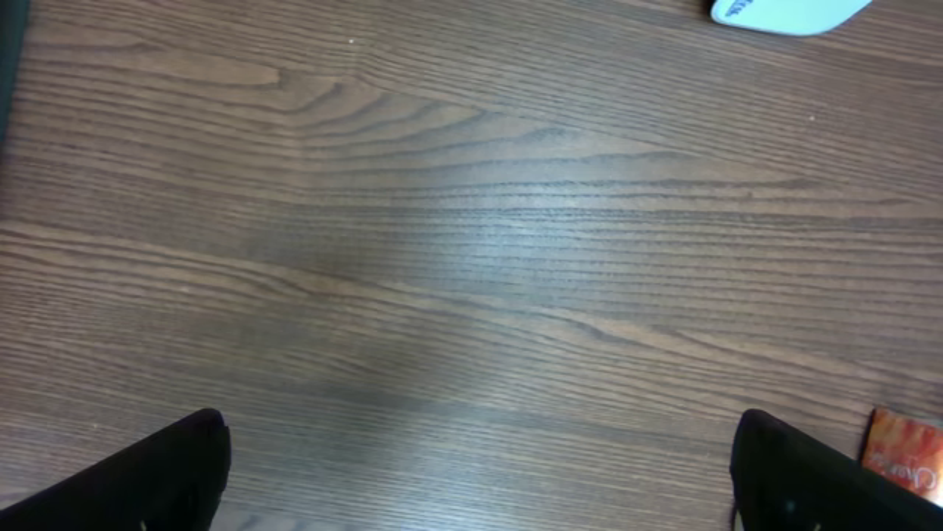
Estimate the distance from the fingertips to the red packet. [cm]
37.2
